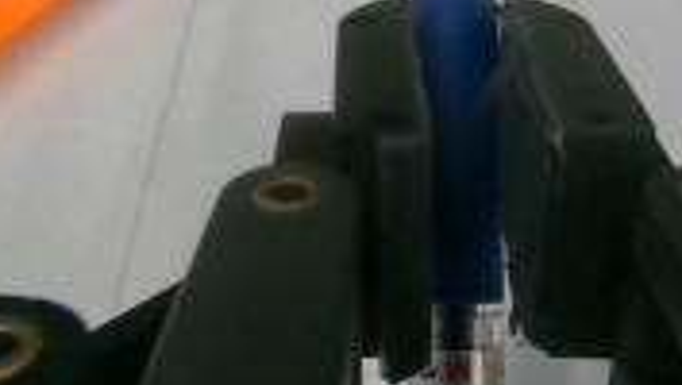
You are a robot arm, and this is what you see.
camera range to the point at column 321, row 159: 88 millimetres
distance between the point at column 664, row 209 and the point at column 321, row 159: 35 millimetres
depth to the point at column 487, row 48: 95 millimetres
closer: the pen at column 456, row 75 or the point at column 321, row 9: the pen at column 456, row 75
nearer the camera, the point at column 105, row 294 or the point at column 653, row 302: the point at column 653, row 302
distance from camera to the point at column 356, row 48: 95 millimetres
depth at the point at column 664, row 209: 73 millimetres
